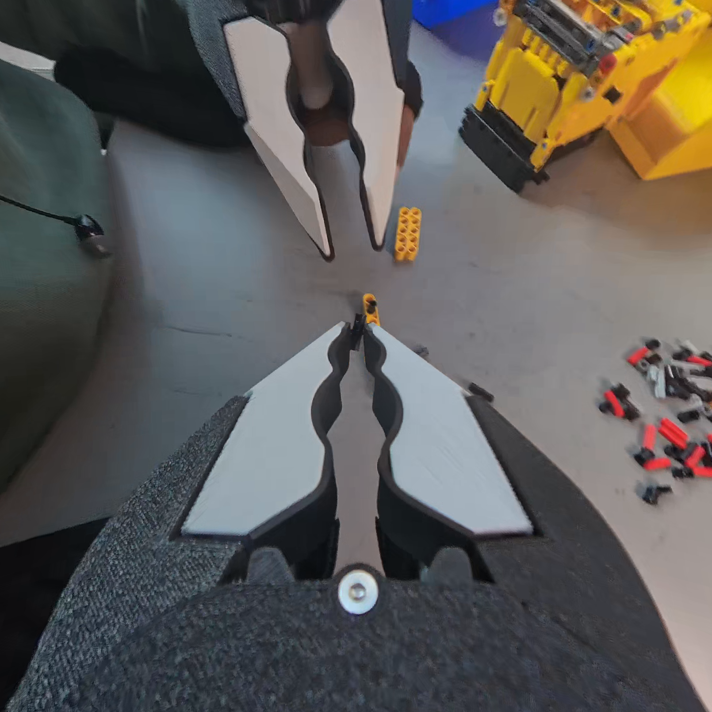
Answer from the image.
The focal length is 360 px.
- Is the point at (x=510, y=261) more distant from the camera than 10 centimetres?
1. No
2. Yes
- 2
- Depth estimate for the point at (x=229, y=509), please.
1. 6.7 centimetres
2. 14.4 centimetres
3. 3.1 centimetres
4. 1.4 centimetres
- 1
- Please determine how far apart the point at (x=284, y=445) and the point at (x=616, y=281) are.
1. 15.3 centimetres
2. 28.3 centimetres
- 2
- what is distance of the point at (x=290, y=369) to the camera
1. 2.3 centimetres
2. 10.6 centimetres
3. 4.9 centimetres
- 2
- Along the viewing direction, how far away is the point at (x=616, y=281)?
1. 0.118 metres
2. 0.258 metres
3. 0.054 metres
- 2
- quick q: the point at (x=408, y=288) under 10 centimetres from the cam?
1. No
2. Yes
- 1
